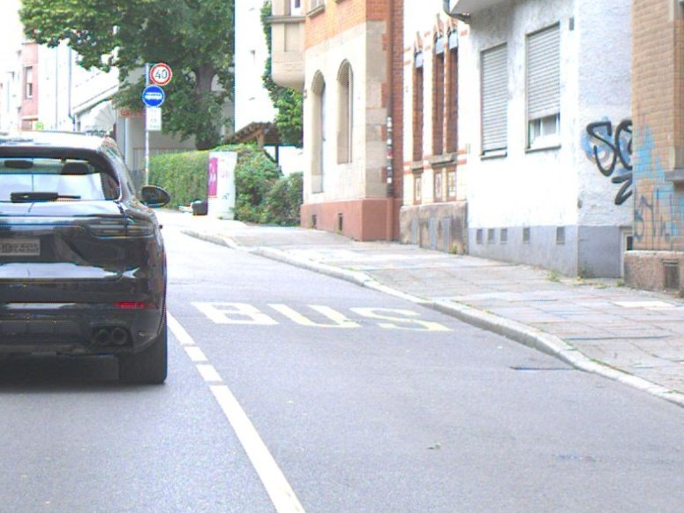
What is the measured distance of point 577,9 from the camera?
38.7 metres

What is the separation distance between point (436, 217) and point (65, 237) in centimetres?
3439

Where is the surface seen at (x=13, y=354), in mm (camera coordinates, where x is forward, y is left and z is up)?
(18657, 2032, -602)

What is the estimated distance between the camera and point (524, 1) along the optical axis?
138 feet

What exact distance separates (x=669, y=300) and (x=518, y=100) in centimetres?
1312

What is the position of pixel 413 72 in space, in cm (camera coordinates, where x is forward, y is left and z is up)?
(5685, -134, 342)

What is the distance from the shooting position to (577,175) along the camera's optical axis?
38.6m

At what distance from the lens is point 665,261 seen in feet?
109

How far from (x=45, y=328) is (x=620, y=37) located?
1945 centimetres

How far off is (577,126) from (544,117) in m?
1.87

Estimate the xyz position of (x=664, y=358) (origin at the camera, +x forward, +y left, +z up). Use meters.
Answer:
(23.85, -2.51, -0.79)

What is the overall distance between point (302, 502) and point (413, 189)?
143 feet

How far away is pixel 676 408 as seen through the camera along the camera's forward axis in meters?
19.7

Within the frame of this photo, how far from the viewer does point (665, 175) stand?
33.6 m

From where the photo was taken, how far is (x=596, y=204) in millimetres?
37489

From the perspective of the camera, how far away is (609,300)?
1218 inches

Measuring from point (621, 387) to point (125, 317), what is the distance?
4499 mm

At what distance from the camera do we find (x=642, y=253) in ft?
121
